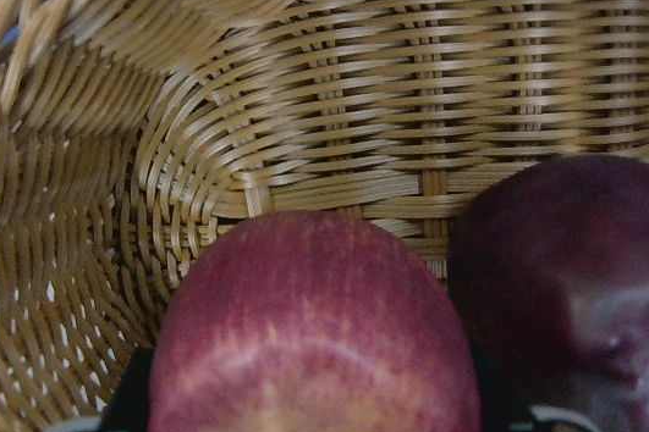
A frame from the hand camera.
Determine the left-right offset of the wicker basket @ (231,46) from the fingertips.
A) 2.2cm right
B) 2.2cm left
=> B)
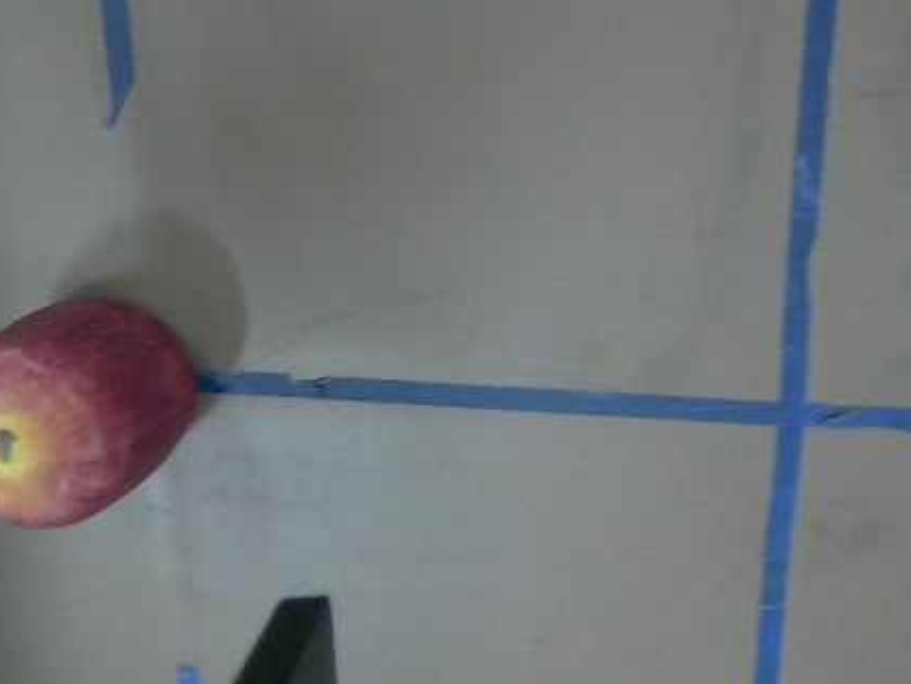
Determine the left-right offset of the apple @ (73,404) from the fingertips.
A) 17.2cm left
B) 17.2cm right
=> A)
